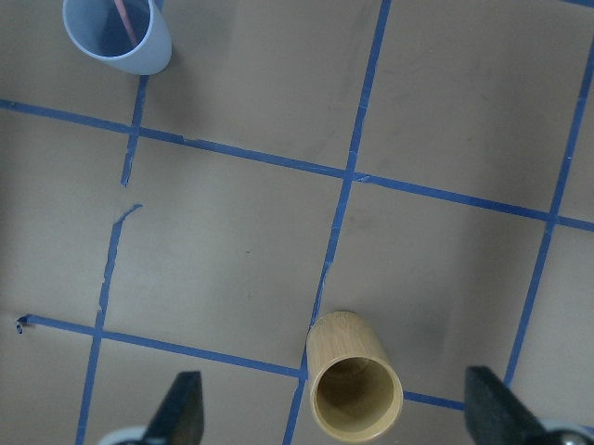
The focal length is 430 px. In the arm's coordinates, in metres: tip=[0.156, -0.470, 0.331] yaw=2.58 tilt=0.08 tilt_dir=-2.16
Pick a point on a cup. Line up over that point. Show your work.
Cup: pixel (122, 32)
Where the gripper would land: (310, 264)
Offset right in the image ≈ -0.194 m
Offset up in the image ≈ 0.254 m
Image right, in the arm's axes = (cos(yaw), sin(yaw)) = (cos(2.58), sin(2.58)) = (-0.846, 0.533)
Image up, in the arm's axes = (-sin(yaw), cos(yaw)) = (-0.533, -0.846)
Move = offset right · image right + offset up · image up = -0.194 · (-0.846, 0.533) + 0.254 · (-0.533, -0.846) = (0.029, -0.318) m
Goal = tip + move = (0.156, -0.470) + (0.029, -0.318) = (0.185, -0.788) m
Distance to move = √(0.029² + (-0.318)²) = 0.319 m
Lined up to begin with (within 0.02 m)? 0.319 ≥ 0.02, so no
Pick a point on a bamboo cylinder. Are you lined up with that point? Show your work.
Bamboo cylinder: pixel (355, 388)
Where the gripper would land: (310, 264)
Offset right in the image ≈ 0.046 m
Offset up in the image ≈ -0.132 m
Image right, in the arm's axes = (cos(yaw), sin(yaw)) = (cos(2.58), sin(2.58)) = (-0.846, 0.533)
Image up, in the arm's axes = (-sin(yaw), cos(yaw)) = (-0.533, -0.846)
Move = offset right · image right + offset up · image up = 0.046 · (-0.846, 0.533) + (-0.132) · (-0.533, -0.846) = (0.031, 0.136) m
Goal = tip + move = (0.156, -0.470) + (0.031, 0.136) = (0.187, -0.334) m
Distance to move = √(0.031² + 0.136²) = 0.139 m
Lined up (within 0.02 m)? 0.139 ≥ 0.02, so no
